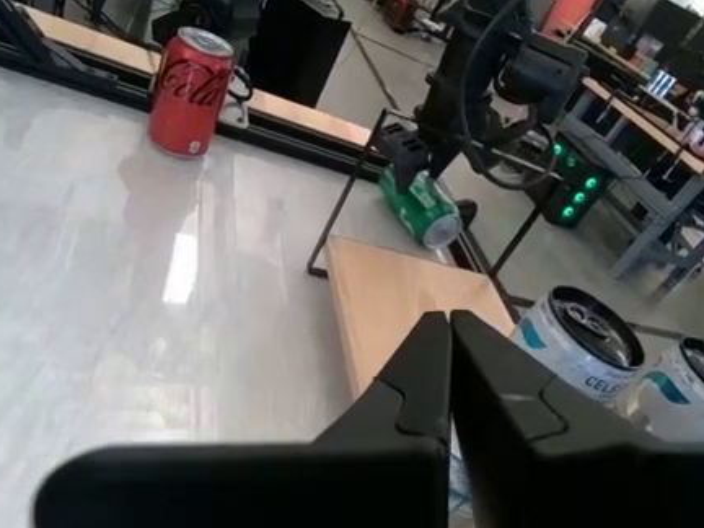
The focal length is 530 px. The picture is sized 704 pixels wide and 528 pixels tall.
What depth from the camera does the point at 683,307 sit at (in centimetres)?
329.4

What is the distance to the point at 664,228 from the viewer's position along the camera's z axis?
9.978ft

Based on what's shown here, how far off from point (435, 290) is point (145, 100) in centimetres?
40.9

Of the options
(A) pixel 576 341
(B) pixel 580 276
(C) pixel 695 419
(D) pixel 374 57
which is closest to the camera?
(A) pixel 576 341

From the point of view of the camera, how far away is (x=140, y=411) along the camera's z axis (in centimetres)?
34.9

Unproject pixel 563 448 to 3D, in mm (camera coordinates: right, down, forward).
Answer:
(23, 20, 56)

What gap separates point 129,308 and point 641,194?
3.417 meters

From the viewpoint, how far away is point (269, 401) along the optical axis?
39.6 cm

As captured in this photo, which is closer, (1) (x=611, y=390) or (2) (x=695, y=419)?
(1) (x=611, y=390)

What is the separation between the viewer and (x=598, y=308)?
0.881 feet

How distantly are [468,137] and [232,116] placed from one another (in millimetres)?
309

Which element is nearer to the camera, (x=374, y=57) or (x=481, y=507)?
(x=481, y=507)

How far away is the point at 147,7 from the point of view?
3.046 m

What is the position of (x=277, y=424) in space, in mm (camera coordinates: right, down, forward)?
(-52, 114, 384)

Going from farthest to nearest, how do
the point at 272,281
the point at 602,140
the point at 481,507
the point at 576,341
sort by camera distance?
the point at 602,140 > the point at 272,281 > the point at 576,341 > the point at 481,507

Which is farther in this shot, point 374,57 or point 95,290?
point 374,57

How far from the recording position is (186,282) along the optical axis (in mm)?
452

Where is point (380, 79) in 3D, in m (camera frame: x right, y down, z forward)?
(0.223, -1.417, 3.981)

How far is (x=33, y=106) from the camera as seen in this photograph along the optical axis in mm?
550

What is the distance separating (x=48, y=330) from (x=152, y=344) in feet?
0.216

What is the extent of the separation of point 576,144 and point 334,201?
3341 mm

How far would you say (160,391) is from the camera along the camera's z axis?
366 millimetres

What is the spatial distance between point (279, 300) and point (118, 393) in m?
0.165
